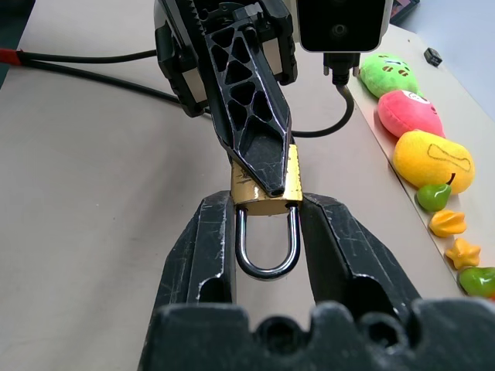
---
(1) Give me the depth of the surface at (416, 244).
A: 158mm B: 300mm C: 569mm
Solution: B
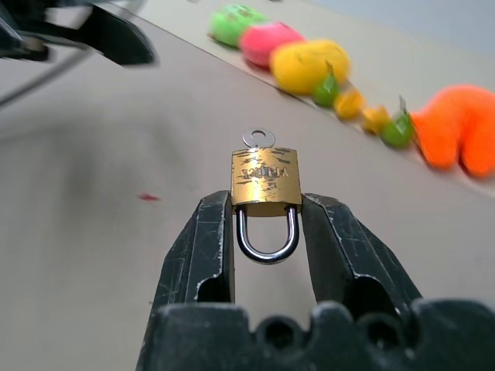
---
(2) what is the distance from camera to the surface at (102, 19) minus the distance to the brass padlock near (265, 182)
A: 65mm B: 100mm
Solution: B
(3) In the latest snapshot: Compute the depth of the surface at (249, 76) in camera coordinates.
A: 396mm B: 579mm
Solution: A
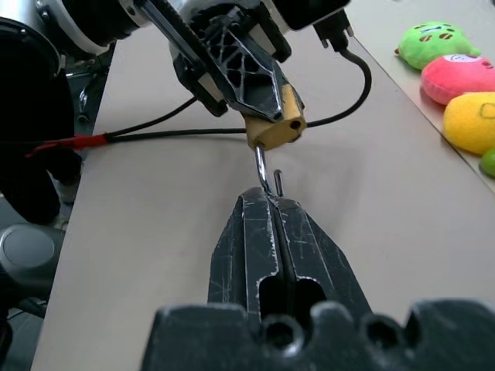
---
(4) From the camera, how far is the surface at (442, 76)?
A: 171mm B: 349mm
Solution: B
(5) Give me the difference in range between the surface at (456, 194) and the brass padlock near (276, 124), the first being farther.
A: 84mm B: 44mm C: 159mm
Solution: C
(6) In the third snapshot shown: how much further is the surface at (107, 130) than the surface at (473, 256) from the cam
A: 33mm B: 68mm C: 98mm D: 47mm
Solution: C
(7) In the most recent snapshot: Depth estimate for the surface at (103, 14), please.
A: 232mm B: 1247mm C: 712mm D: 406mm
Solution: A
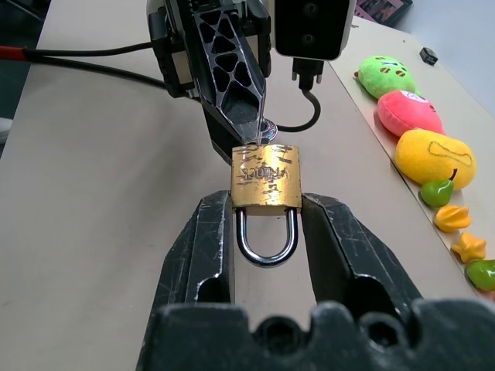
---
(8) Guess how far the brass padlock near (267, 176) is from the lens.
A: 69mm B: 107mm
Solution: B
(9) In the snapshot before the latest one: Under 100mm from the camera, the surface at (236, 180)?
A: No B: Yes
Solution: A
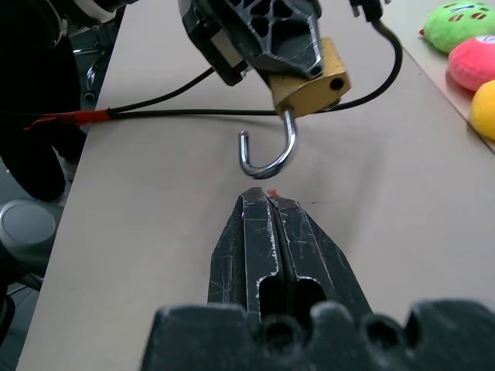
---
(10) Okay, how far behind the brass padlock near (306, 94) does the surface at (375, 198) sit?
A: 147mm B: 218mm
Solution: A
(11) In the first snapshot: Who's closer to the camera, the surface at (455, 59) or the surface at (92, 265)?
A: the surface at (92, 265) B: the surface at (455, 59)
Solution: A
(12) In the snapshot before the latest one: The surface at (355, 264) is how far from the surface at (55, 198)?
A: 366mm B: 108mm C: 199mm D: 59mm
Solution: C
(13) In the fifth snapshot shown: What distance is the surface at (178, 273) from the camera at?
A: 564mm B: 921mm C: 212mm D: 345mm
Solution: C
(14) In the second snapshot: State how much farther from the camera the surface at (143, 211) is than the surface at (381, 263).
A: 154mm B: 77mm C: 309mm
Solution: A
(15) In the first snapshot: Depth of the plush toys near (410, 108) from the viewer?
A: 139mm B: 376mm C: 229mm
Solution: B
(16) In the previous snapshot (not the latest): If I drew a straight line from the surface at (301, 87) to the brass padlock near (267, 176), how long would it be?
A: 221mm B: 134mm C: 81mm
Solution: B
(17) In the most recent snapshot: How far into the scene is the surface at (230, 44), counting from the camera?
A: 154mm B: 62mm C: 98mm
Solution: A
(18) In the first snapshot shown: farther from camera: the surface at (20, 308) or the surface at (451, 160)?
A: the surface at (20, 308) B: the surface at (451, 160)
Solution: B
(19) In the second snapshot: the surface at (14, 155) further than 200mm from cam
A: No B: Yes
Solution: B
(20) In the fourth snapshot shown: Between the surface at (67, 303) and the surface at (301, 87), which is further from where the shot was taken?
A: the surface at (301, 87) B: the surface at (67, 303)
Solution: A
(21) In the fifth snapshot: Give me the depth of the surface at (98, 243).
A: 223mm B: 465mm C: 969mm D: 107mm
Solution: A
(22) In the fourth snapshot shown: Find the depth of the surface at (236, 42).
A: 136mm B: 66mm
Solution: A
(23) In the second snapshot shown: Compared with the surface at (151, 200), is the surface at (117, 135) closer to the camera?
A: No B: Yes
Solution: A
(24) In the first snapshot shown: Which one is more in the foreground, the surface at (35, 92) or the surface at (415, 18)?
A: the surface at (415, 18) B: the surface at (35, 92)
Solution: B
